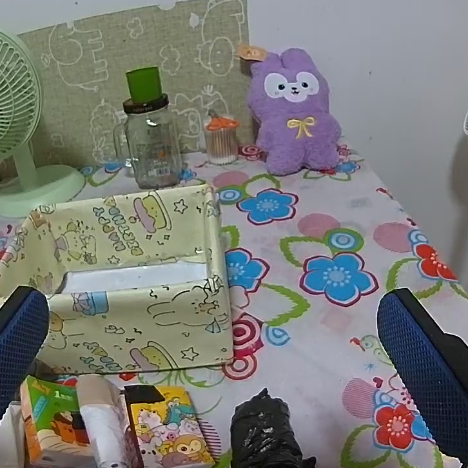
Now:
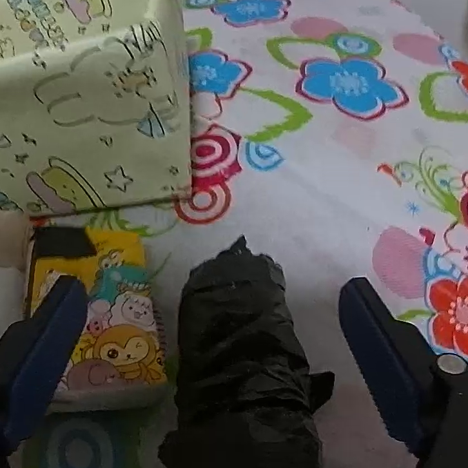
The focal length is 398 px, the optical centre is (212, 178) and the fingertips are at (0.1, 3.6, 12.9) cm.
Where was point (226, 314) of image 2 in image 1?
[258, 429]
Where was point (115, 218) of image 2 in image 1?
[183, 375]
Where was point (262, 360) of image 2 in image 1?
[277, 450]
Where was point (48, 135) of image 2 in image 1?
[150, 329]
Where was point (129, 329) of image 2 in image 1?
[190, 436]
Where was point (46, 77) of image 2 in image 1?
[156, 303]
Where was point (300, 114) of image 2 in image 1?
[302, 304]
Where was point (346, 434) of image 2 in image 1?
out of view
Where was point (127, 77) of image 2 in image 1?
[203, 305]
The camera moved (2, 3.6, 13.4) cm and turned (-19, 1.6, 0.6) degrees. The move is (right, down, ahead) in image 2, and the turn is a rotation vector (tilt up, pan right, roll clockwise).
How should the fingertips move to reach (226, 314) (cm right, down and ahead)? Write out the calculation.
Same point in image 1: (258, 429)
Lens distortion: too large to triangulate
Depth: about 12.8 cm
Right of the camera: about 0.5 cm
Down from the camera: about 4.6 cm
From the fingertips = (right, down, depth) - fingertips = (0.5, 4.6, 12.8) - (0.1, 3.6, 12.9) = (0.4, 1.0, -0.1) cm
Between the fingers? yes
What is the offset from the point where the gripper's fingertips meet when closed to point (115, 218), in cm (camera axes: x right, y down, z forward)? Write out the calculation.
Same point in image 1: (183, 375)
Lens distortion: large, but it mostly cancels out here
Without the rotation = (183, 375) rotated by (19, -1.6, -0.6) degrees = (176, 230)
Disparity in x = 176 - 115 = 61 px
Pixels from centre = 176 - 212 = -36 px
Depth = (focal length * move right - pixels from centre * move ahead) / disparity = (398 * 2 - (-36) * 13.4) / 61 = (796 - (-482.4)) / 61 = 1278.4 / 61 = 21.0 cm
Right of the camera: about -5.3 cm
Down from the camera: about 2.2 cm
From the fingertips = (right, down, depth) - fingertips = (-5.3, 2.2, 21.0) - (0.1, 3.6, 12.9) = (-5.4, -1.4, 8.1) cm
Between the fingers? no
